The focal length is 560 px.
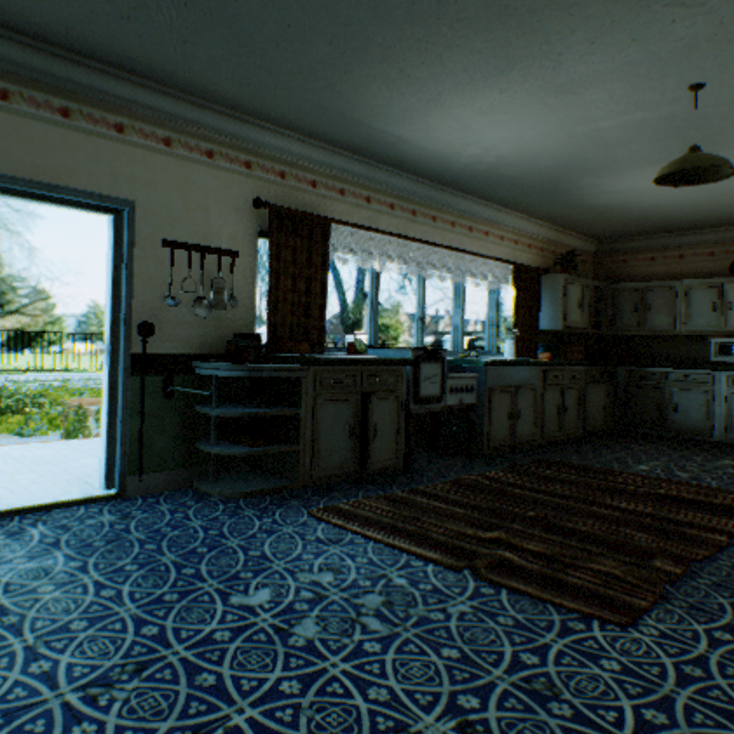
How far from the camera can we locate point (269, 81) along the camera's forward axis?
403 cm

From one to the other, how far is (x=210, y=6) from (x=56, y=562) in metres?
3.29

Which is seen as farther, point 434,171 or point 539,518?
point 434,171

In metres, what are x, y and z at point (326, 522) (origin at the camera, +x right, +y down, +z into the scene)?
(-0.30, 1.07, 3.92)

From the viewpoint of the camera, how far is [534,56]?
3824 millimetres

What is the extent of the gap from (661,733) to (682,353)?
8.68 meters

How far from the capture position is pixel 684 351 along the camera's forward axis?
9614 millimetres

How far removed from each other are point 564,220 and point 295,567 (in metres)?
7.27

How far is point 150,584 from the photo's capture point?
273 centimetres

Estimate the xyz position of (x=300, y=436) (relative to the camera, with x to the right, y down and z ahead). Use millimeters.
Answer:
(-566, 559, 4544)

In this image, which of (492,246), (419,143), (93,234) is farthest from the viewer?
(93,234)

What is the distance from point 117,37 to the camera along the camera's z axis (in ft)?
11.0

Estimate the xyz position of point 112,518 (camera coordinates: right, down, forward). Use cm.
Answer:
(-175, 103, 366)

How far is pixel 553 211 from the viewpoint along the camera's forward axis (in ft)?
26.8

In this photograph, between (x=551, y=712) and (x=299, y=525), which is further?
(x=299, y=525)

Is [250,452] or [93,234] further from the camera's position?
[93,234]

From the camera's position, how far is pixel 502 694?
84.5 inches

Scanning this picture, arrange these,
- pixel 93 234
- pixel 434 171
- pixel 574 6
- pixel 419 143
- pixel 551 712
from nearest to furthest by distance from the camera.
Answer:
1. pixel 551 712
2. pixel 574 6
3. pixel 419 143
4. pixel 434 171
5. pixel 93 234

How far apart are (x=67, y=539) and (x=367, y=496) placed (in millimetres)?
2330

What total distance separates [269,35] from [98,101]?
142cm

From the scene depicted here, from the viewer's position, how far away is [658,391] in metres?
9.20

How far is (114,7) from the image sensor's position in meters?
3.05

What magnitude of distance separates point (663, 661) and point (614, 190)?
594 cm
